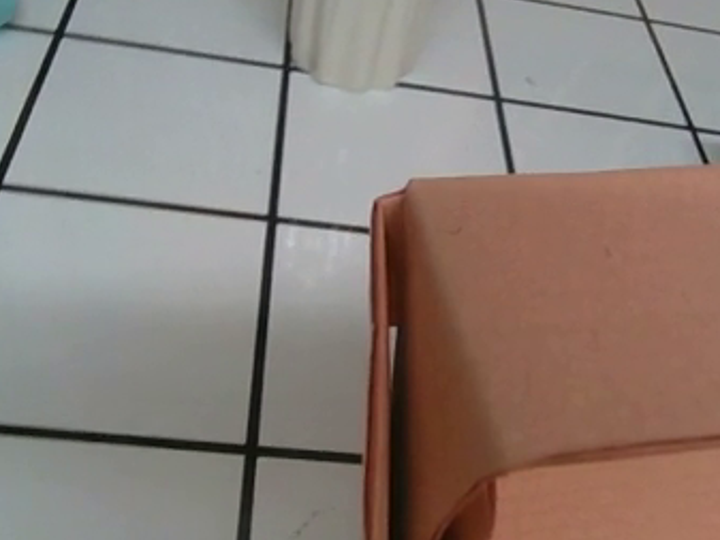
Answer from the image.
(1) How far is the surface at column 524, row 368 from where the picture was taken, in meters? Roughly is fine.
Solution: 0.06 m
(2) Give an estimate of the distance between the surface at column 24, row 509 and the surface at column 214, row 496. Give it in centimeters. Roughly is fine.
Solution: 5 cm
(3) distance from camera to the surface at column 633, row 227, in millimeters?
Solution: 73 mm
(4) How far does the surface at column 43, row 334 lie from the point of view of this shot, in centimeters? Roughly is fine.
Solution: 27 cm
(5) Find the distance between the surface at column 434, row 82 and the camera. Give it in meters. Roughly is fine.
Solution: 0.40 m
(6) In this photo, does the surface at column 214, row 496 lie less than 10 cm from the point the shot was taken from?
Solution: no
